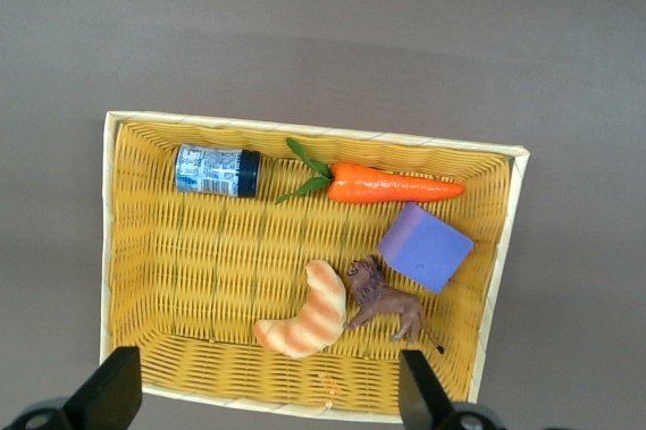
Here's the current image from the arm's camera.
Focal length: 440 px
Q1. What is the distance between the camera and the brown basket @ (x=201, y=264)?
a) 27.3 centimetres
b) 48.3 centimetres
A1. b)

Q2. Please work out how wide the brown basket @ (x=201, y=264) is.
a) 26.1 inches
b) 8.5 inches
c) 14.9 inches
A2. c)

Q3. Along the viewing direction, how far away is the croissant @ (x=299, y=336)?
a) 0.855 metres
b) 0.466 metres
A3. b)

